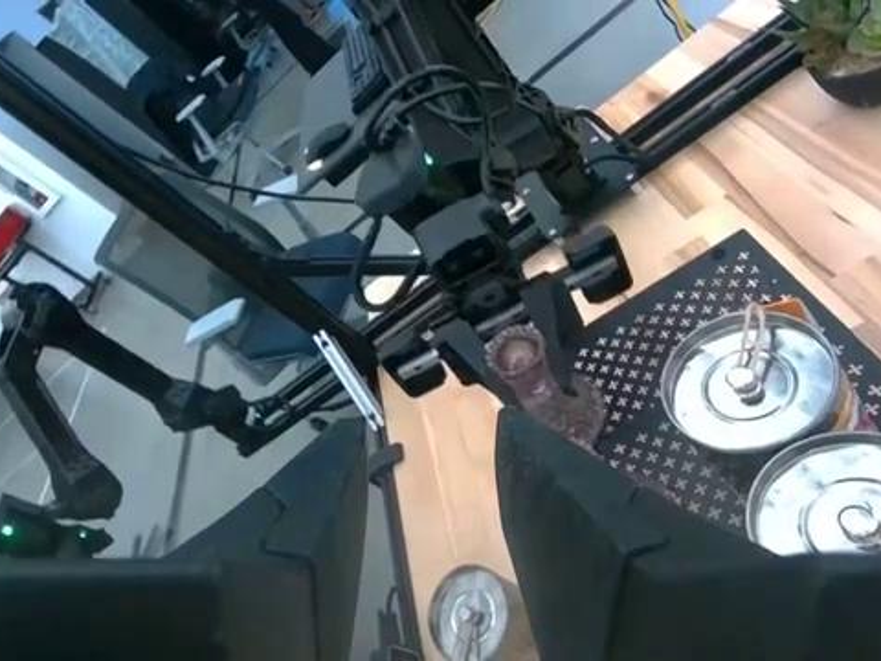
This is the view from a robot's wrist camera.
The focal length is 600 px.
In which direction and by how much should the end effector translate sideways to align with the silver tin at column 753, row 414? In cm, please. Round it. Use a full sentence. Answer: The left/right gap between the gripper fingers and the silver tin at column 753, row 414 measures 17 cm to the right.
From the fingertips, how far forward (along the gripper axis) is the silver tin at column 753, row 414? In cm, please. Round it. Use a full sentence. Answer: The axial distance from the jaws to the silver tin at column 753, row 414 is 15 cm.
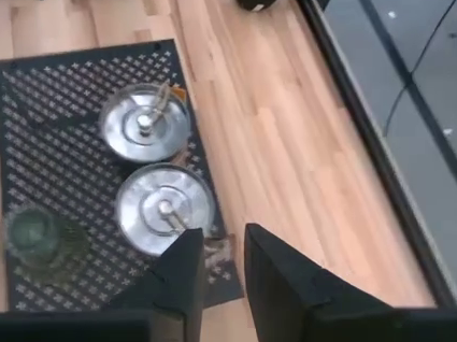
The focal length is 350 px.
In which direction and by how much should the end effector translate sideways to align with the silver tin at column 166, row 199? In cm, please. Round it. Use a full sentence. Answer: The left/right gap between the gripper fingers and the silver tin at column 166, row 199 measures 3 cm to the left.
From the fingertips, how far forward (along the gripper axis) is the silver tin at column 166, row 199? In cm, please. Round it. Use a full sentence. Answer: The axial distance from the jaws to the silver tin at column 166, row 199 is 16 cm.
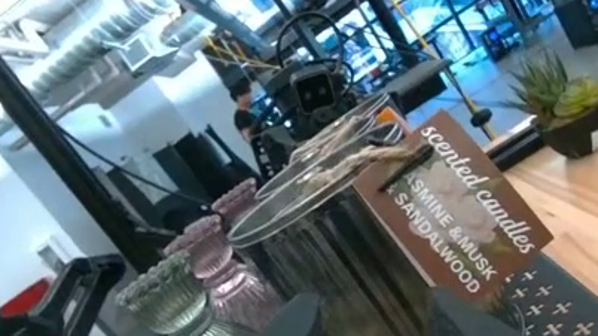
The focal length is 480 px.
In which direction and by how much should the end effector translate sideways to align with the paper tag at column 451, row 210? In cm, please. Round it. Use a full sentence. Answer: The left/right gap between the gripper fingers and the paper tag at column 451, row 210 measures 3 cm to the right.
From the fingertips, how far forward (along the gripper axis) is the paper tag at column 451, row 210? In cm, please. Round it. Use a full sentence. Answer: The axial distance from the jaws to the paper tag at column 451, row 210 is 4 cm.
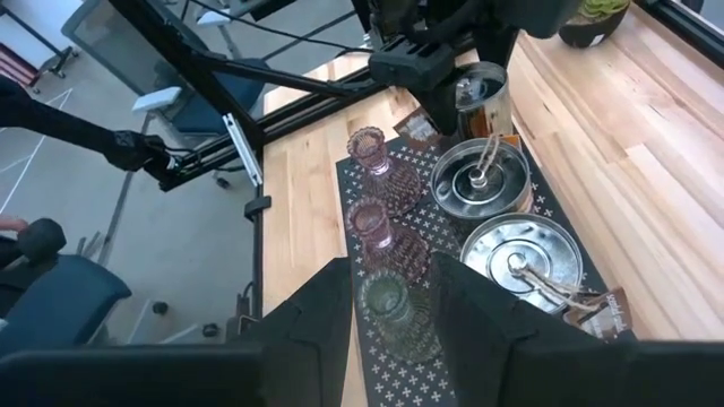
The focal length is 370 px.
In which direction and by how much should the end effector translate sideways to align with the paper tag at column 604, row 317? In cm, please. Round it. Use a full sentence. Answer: The left/right gap between the gripper fingers and the paper tag at column 604, row 317 measures 14 cm to the right.
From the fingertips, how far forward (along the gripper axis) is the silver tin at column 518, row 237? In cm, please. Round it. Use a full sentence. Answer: The axial distance from the jaws to the silver tin at column 518, row 237 is 14 cm.
